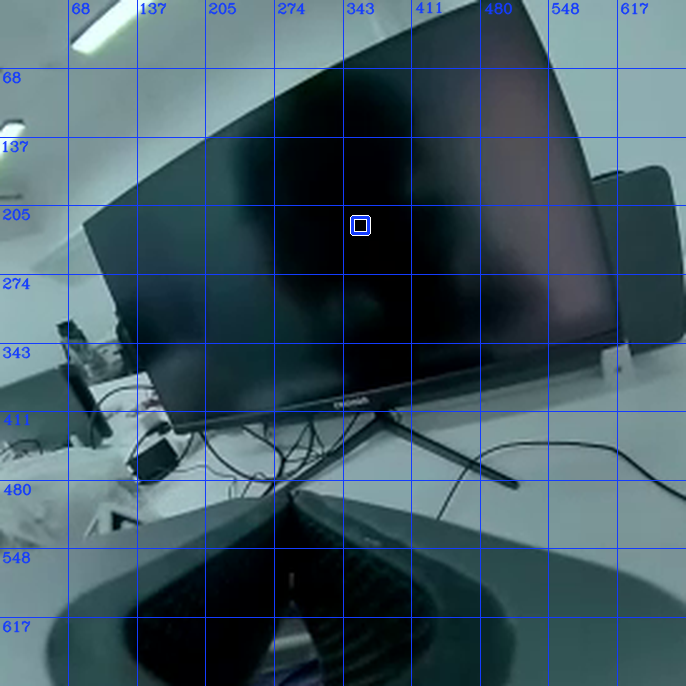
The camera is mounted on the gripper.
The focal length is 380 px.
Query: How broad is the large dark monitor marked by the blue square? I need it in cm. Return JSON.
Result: {"result_cm": 37.4}
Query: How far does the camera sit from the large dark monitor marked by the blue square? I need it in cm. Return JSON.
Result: {"result_cm": 38.9}
